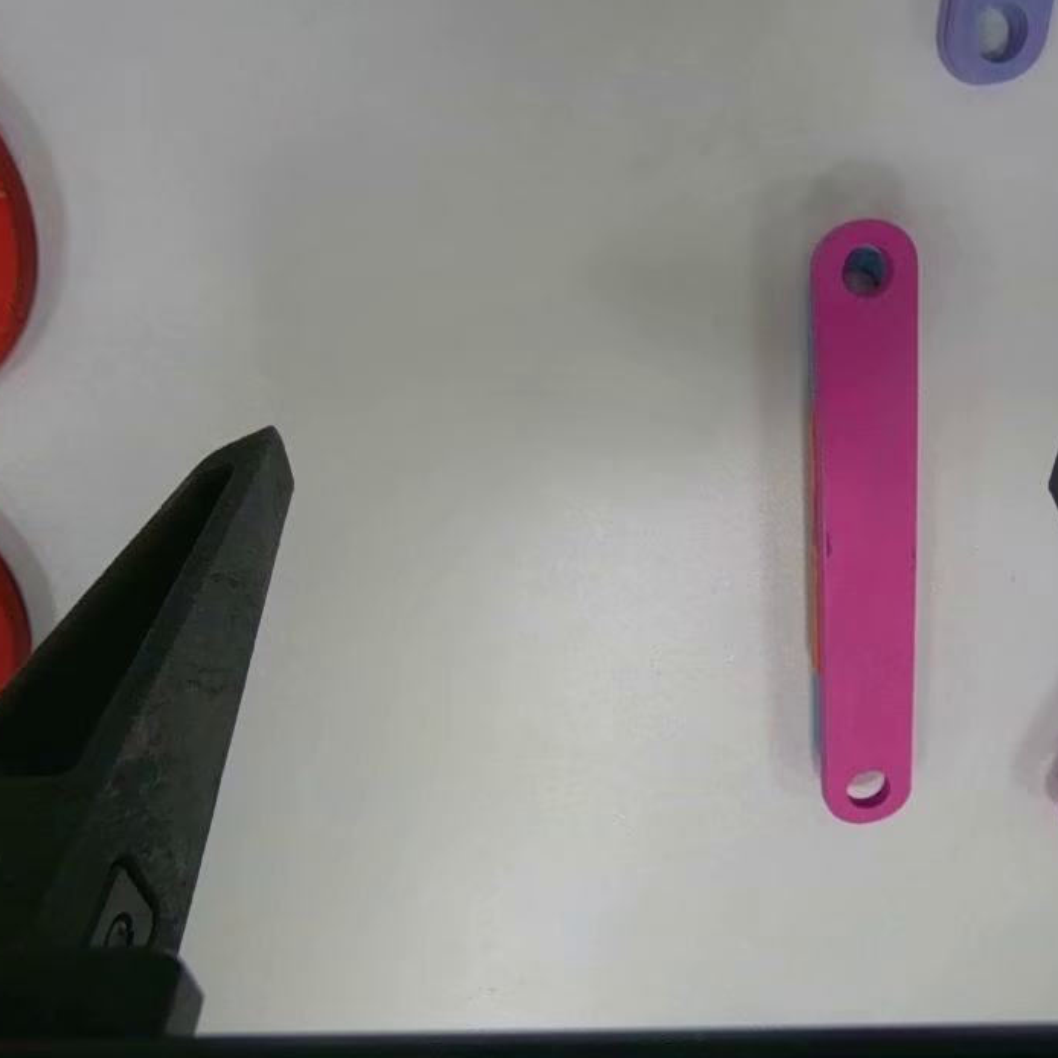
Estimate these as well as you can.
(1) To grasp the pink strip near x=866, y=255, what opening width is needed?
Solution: 2.1 centimetres
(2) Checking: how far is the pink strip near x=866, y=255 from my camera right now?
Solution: 18.5 centimetres
